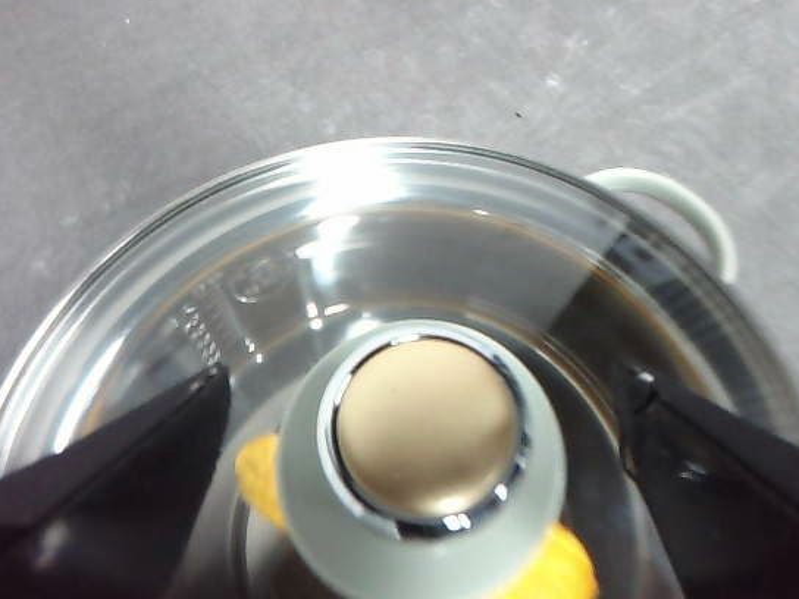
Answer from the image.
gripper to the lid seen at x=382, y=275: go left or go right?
left

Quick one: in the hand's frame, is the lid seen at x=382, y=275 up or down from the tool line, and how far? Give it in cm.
3.3 cm down

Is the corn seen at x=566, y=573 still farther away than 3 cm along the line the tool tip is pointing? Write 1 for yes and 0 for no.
1

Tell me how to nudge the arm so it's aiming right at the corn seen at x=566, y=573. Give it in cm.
4.9 cm to the right, 11.2 cm down

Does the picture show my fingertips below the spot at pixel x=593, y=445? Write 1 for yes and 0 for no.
0

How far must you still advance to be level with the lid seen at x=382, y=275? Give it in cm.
13.3 cm

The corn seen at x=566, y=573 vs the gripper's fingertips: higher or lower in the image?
lower

